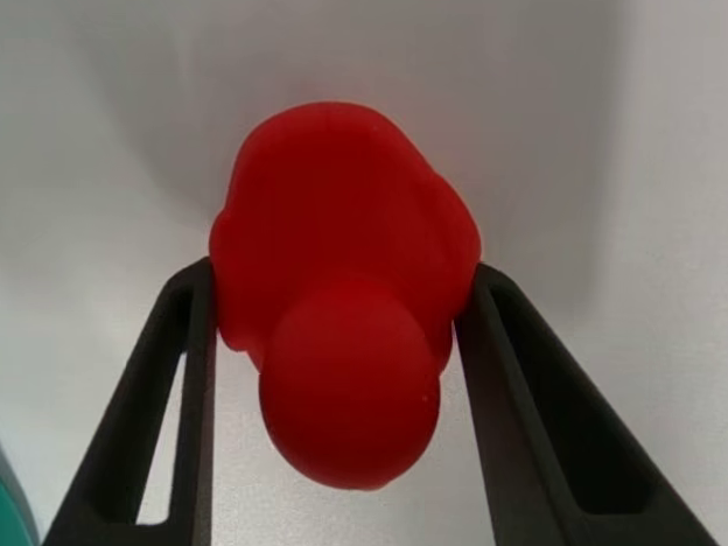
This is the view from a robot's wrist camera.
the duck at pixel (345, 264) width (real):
4 centimetres
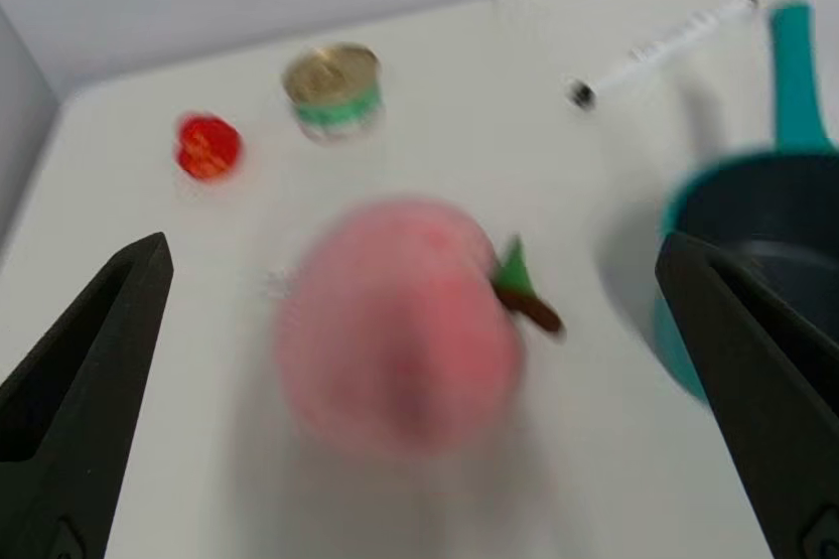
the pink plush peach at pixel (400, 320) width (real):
9 centimetres
